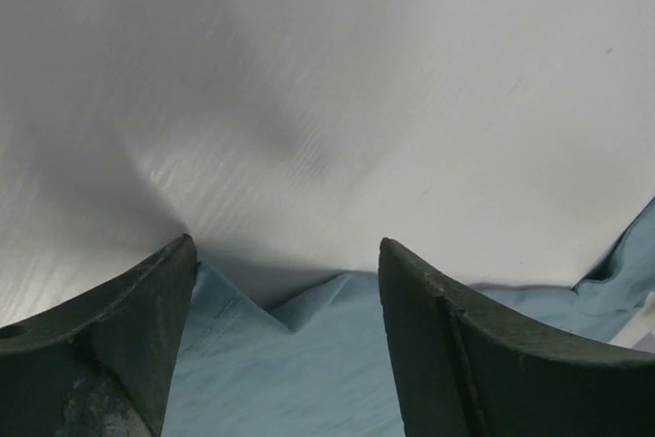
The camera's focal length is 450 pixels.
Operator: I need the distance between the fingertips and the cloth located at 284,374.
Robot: 11.4 cm
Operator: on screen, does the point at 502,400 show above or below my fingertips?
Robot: below
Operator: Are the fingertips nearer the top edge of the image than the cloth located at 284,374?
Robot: yes
